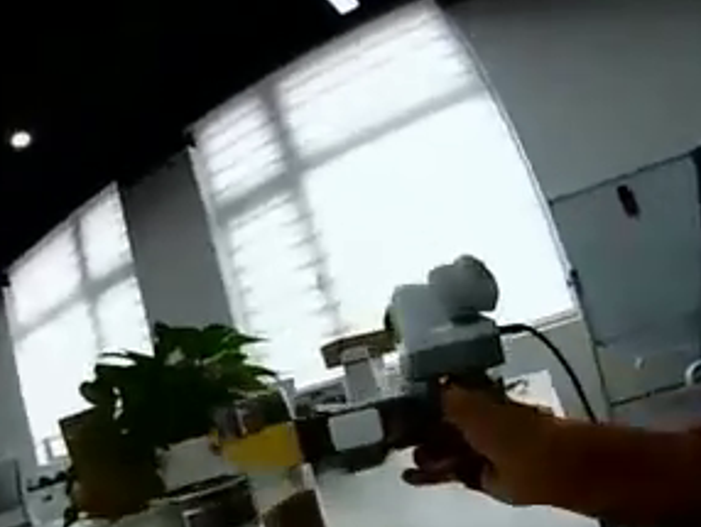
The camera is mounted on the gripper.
[request] whether the surface at x=280, y=153 is farther from the viewer than the surface at x=560, y=283
[reply] yes
[request] How far does the camera sit from the surface at x=354, y=283? (in m)
[reply] about 2.58 m
[request] Camera-to-surface at x=577, y=87 range? (in m)
[reply] about 2.17 m
[request] How much further away from here is the surface at x=523, y=1 than the surface at x=167, y=363? (in m)
[reply] about 1.36 m
[request] How far back from the lens is the surface at x=128, y=197? (in m)
[reply] about 3.18 m
[request] How far is the surface at x=167, y=363 away from the surface at x=354, y=283? (in m)
[reply] about 1.68 m
